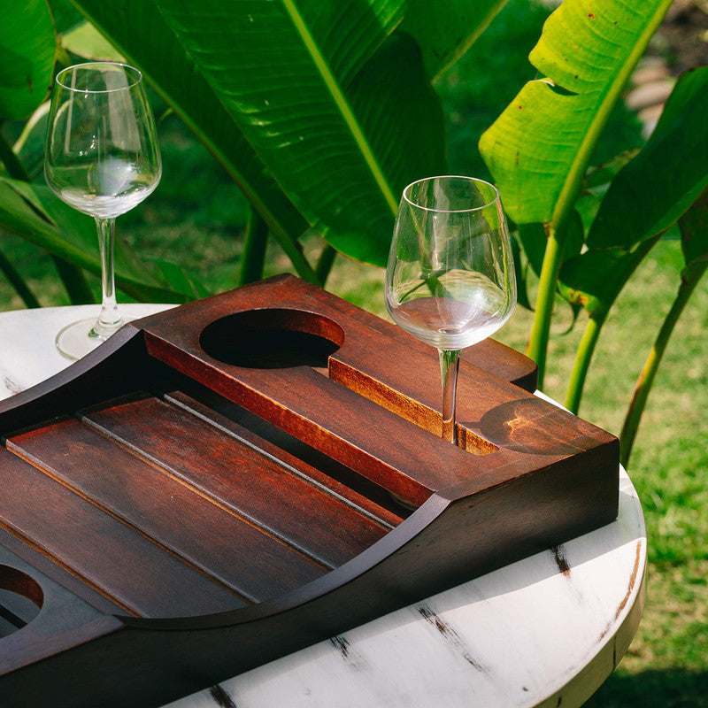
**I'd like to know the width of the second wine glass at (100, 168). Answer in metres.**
approximately 0.079 m

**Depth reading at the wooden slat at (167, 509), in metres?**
approximately 0.966 m

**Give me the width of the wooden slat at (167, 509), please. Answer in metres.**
approximately 0.057 m

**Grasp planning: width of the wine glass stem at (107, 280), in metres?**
approximately 0.010 m

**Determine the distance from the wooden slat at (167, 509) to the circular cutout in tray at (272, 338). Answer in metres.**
approximately 0.186 m

